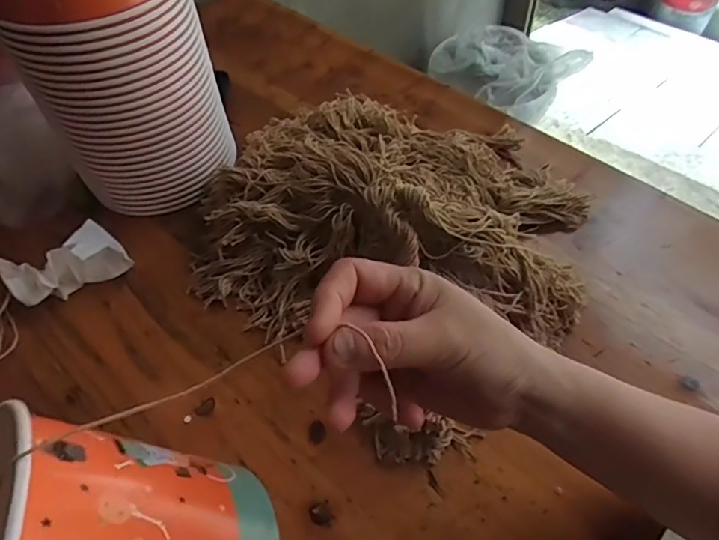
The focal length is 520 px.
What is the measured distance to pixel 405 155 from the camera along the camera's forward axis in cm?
51.0

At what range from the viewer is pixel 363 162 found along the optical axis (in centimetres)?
46.7

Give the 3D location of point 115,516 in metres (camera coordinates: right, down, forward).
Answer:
(-0.105, 0.106, 0.225)

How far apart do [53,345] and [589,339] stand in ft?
1.531

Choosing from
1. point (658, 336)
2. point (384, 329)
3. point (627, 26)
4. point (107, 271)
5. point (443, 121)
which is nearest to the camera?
point (384, 329)

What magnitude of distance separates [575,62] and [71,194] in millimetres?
1056

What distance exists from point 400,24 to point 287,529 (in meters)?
1.079

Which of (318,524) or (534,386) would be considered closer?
(534,386)

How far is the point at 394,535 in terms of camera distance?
0.362 m

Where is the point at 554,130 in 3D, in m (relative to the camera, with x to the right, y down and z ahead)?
(0.640, -0.456, 1.708)

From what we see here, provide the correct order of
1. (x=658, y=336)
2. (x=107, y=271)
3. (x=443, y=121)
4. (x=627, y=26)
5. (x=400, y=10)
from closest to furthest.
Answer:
1. (x=658, y=336)
2. (x=107, y=271)
3. (x=443, y=121)
4. (x=400, y=10)
5. (x=627, y=26)

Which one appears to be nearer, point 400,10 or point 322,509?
point 322,509

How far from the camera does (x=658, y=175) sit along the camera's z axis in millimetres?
1538

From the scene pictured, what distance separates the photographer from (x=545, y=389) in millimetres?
254

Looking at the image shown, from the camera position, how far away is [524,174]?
55.5 centimetres

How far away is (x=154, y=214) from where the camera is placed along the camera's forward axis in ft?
1.786

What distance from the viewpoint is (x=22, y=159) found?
0.522 meters

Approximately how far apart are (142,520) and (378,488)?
0.627 ft

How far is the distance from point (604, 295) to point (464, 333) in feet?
0.933

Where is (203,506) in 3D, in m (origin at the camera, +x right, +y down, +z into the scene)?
(-0.078, 0.118, 0.262)

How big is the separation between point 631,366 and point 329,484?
26.4cm

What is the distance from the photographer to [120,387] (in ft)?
1.425

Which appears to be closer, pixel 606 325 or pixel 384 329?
pixel 384 329
